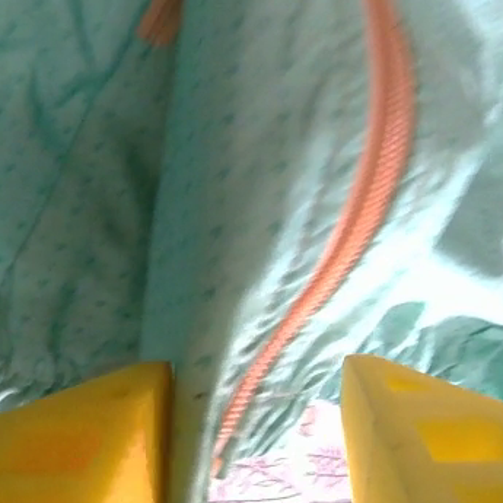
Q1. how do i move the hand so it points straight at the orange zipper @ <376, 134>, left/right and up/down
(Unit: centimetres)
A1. right by 2.8 cm, up by 2.3 cm

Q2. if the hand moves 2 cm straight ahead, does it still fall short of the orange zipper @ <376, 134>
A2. yes

